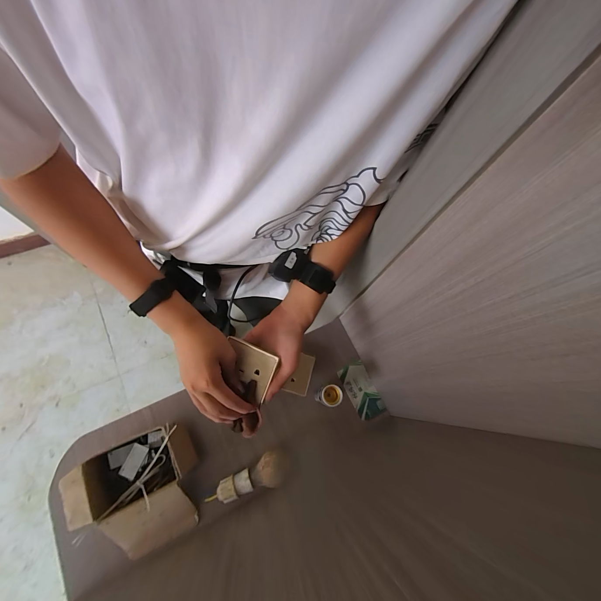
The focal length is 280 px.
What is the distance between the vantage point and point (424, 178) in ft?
0.97

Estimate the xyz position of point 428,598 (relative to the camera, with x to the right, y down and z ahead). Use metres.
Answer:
(0.082, 0.189, 0.175)

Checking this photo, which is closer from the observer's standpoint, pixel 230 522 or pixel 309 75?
pixel 309 75

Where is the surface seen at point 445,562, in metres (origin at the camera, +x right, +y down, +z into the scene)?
(0.101, 0.183, 0.192)

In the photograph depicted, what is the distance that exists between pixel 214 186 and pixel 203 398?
0.870ft

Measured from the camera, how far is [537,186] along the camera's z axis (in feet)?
0.64

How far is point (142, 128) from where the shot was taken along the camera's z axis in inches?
9.10

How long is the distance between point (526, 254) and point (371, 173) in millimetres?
153

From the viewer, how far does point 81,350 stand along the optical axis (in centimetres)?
133.9

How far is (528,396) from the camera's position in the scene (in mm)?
276

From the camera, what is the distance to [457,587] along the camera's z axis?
171mm

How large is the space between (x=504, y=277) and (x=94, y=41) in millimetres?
351

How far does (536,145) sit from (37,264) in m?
2.01

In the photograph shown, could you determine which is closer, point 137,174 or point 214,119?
point 214,119

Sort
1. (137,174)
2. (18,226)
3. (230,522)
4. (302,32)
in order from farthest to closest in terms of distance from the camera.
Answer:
(18,226), (230,522), (137,174), (302,32)

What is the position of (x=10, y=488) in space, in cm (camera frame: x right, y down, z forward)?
(-122.8, 79.5, 116.7)

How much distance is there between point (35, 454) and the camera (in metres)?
1.21

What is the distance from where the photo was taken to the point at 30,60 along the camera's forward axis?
191 mm

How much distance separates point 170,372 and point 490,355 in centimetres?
139.0

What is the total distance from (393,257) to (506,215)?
17.2 cm

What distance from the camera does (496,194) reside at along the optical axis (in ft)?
0.73

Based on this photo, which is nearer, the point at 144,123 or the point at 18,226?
the point at 144,123

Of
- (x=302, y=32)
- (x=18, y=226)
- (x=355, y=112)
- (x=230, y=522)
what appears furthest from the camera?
(x=18, y=226)
